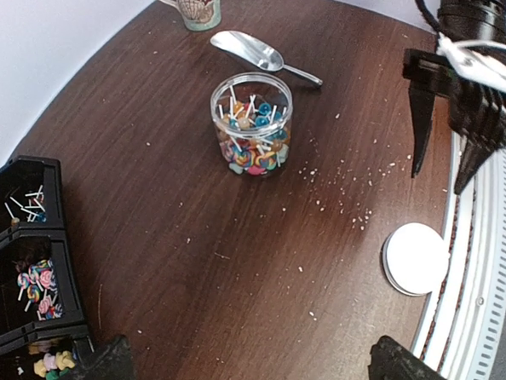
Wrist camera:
**up/down in my cam frame to face the jar at (x=252, y=103)
(A) down (B) up**
(B)

**How much lateral travel brings the tool tip in line with the small scoop at (x=238, y=43)?
(A) left by 2.1 cm (B) right by 2.1 cm**
(A)

**What vertical correction in the tool frame aligns the tool tip with the small scoop at (x=238, y=43)?
(A) up by 15.3 cm (B) down by 15.3 cm**
(A)

**Does the black tray at (x=34, y=246) appear on the left or right relative to the tool tip?
(A) left (B) right**
(A)

